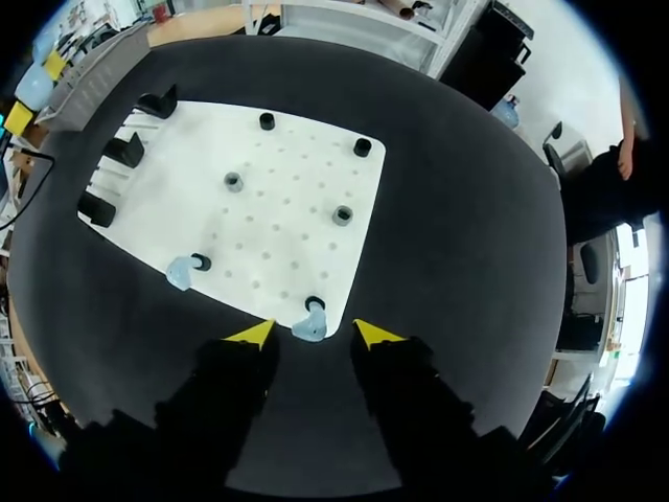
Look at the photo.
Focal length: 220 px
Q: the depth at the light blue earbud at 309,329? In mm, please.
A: 105
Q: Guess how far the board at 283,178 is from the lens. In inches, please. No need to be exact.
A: 6
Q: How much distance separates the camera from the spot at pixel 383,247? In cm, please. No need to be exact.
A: 16
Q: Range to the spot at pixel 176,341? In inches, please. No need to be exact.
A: 5
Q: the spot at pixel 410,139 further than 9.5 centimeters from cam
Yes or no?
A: Yes.
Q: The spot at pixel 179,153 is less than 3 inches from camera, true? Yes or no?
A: No.
